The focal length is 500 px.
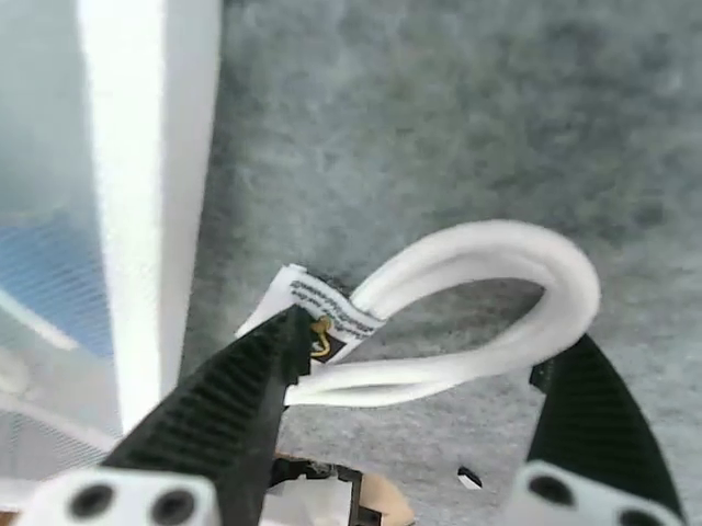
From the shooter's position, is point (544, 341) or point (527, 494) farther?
point (544, 341)

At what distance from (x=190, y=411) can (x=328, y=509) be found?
144 millimetres

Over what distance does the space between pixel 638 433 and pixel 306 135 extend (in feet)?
0.251

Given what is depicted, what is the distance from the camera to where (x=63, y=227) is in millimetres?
113

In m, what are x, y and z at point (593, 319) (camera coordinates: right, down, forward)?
(0.055, 0.014, 0.111)

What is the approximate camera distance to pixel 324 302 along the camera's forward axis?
119 millimetres

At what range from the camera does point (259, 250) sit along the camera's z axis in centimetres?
11.0

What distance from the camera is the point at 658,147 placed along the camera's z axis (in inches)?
3.15

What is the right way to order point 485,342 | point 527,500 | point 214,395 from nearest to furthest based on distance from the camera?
point 527,500
point 214,395
point 485,342

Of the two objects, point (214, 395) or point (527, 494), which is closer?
point (527, 494)

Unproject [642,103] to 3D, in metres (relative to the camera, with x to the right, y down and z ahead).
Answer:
(0.045, -0.023, 0.075)

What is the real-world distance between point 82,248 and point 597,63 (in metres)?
0.110

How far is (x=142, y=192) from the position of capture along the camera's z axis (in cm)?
8.0

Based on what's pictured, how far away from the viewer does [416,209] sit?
9.6cm

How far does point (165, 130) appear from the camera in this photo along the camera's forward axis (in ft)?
0.239

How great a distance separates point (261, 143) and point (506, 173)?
44 millimetres

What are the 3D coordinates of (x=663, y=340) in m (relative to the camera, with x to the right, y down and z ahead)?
(0.072, 0.019, 0.113)

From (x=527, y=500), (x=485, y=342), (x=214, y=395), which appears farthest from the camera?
(x=485, y=342)

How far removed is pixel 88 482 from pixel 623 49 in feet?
0.323

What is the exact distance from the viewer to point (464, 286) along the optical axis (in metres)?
0.109

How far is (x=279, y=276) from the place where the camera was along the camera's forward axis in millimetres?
115

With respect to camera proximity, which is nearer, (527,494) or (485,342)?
(527,494)

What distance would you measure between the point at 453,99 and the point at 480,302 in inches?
2.00
